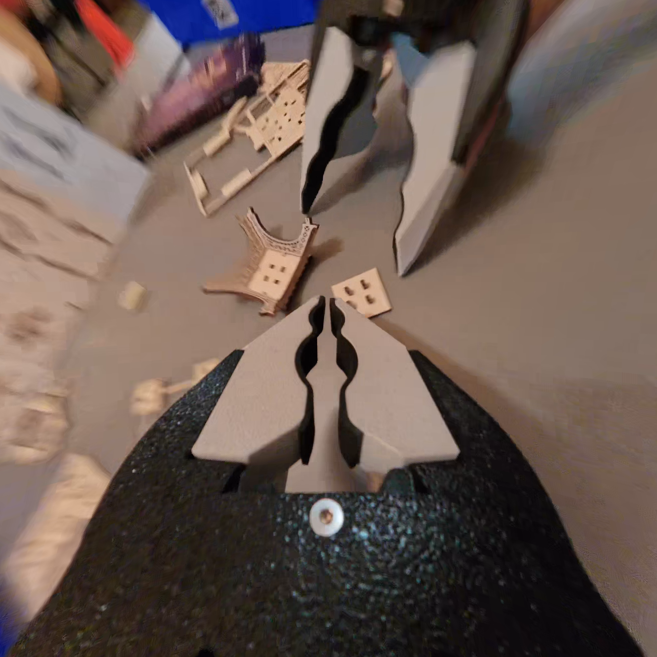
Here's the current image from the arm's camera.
Query: Camera distance of the spot at (250, 171)? Use mm. Use a full sentence.
Result: From the viewpoint of this photo, the spot at (250, 171) is 266 mm away.
Query: The spot at (90, 370) is how far from the camera? Use mm. Use a full sentence.
Result: The spot at (90, 370) has a depth from the camera of 258 mm.
Query: Checking: how far is the spot at (466, 125) from my camera right now? Use mm. Use a full sentence.
Result: Along the camera's viewing axis, the spot at (466, 125) is 120 mm out.
